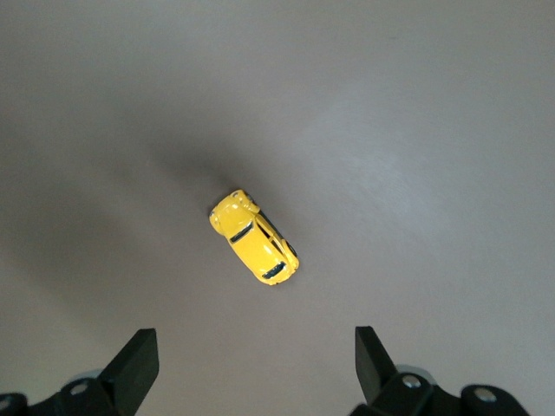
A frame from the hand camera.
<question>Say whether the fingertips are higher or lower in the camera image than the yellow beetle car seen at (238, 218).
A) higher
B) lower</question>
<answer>B)</answer>
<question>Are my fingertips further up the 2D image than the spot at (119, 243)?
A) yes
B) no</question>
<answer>B)</answer>
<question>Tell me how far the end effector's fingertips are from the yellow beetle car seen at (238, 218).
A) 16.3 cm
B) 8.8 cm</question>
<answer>A)</answer>
